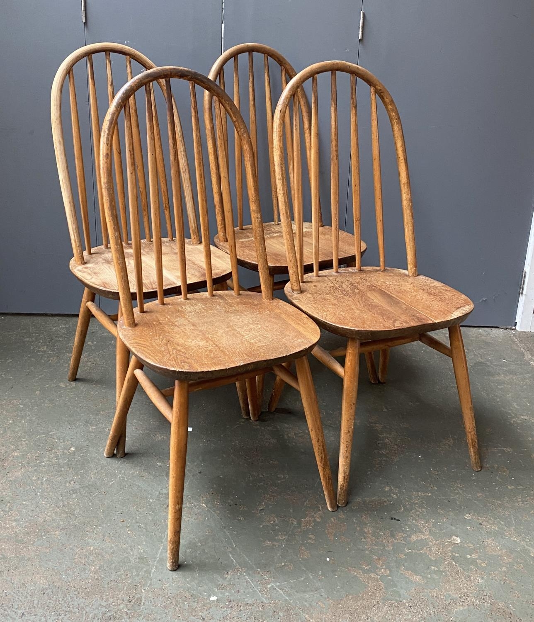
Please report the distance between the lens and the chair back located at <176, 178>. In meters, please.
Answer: 1.86 m
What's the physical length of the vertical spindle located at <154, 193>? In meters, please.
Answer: 0.48 m
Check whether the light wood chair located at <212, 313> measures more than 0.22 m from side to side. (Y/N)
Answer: Y
